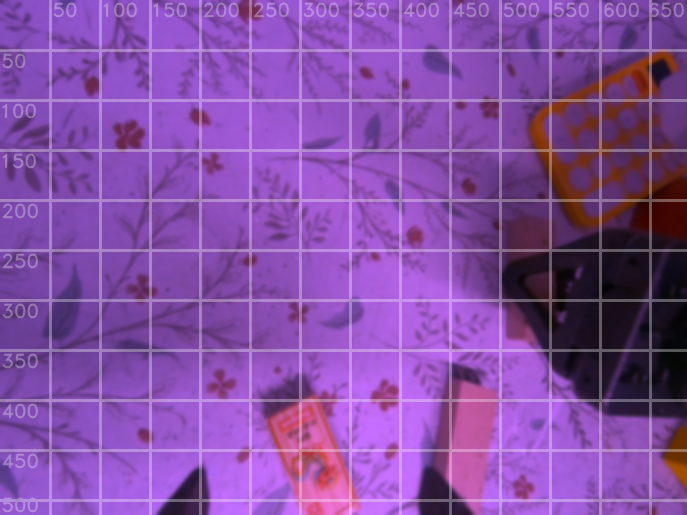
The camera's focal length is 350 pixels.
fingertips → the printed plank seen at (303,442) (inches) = 3
